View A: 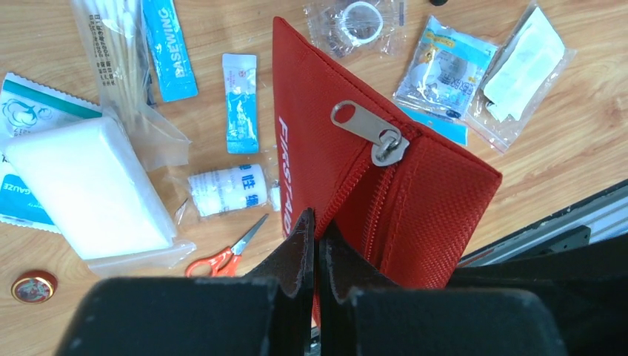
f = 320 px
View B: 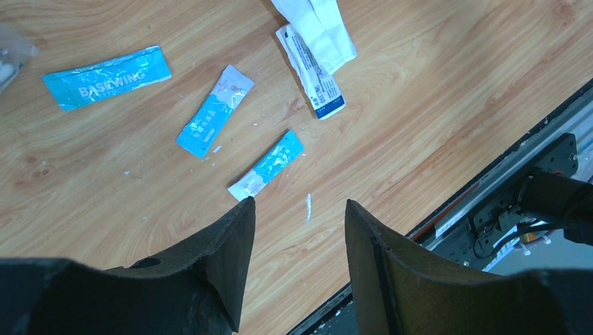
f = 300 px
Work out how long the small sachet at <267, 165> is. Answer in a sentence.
The span of the small sachet at <267, 165> along its longest direction is 7.7 centimeters.

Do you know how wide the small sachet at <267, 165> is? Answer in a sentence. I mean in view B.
The small sachet at <267, 165> measures 2.0 centimeters across.

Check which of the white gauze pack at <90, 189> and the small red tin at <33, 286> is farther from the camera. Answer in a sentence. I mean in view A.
Of the white gauze pack at <90, 189> and the small red tin at <33, 286>, the camera is farther from the small red tin.

